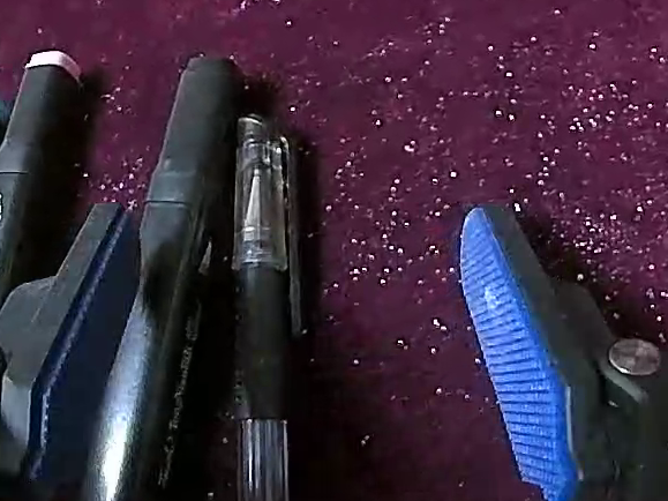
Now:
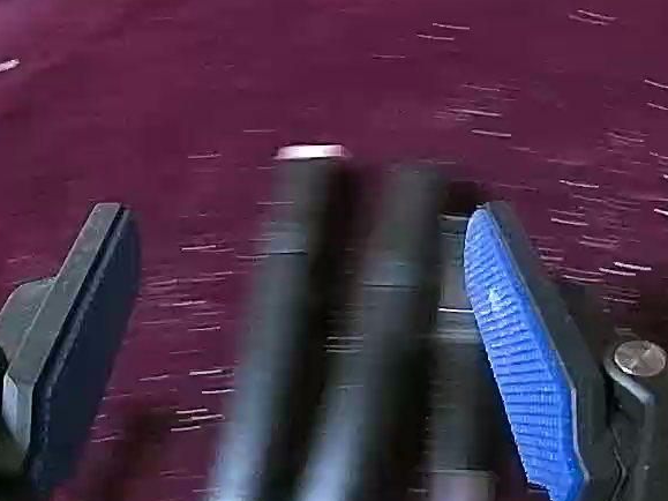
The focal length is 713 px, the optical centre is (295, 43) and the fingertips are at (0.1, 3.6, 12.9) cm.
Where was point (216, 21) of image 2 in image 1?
out of view
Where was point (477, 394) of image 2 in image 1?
[282, 330]
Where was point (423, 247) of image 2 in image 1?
[216, 156]
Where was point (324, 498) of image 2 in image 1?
[119, 451]
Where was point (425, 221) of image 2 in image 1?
[217, 125]
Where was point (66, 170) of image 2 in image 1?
out of view
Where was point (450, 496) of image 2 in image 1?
[261, 452]
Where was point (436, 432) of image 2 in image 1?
[241, 375]
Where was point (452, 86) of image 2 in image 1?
out of view
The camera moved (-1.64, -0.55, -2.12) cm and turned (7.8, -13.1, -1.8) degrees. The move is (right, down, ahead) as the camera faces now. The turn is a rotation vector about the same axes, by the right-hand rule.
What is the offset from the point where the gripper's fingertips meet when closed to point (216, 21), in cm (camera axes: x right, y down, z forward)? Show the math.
Same point in image 1: out of view, so can't triangulate
Depth: about 30.0 cm
Right of the camera = (x - centre x) * depth / focal length = (216 - 295) * 30.0 / 713 = -3.3 cm
Down from the camera = (y - centre y) * depth / focal length = (21 - 43) * 30.0 / 713 = -0.9 cm
From the fingertips = (right, down, depth) - fingertips = (-3.3, -0.9, 30.0) - (0.1, 3.6, 12.9) = (-3.4, -4.5, 17.1) cm
Between the fingers? no
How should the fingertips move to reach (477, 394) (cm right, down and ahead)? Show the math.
Same point in image 1: (282, 330)
Lens distortion: too large to triangulate
Depth: about 13.5 cm
Right of the camera: about 3.9 cm
Down from the camera: about 7.5 cm
From the fingertips = (right, down, depth) - fingertips = (3.9, 7.5, 13.5) - (0.1, 3.6, 12.9) = (3.8, 3.9, 0.6) cm
Between the fingers? no
